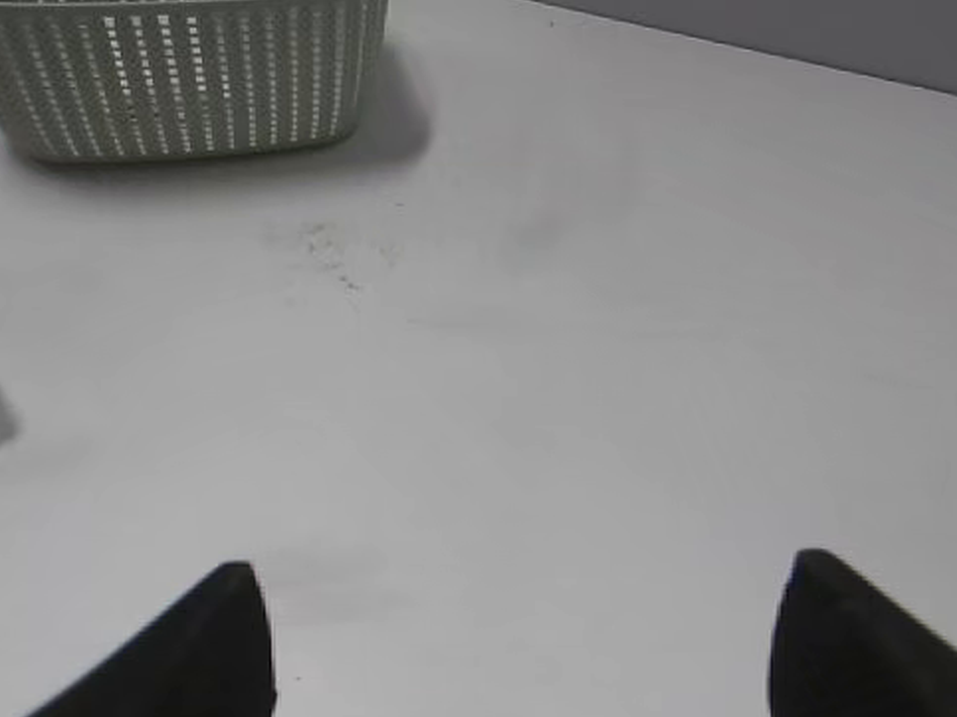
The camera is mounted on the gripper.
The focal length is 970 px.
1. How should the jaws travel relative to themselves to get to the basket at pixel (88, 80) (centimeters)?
left: 18.9, up: 3.7, forward: 36.8
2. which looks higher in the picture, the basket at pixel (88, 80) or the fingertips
the basket at pixel (88, 80)
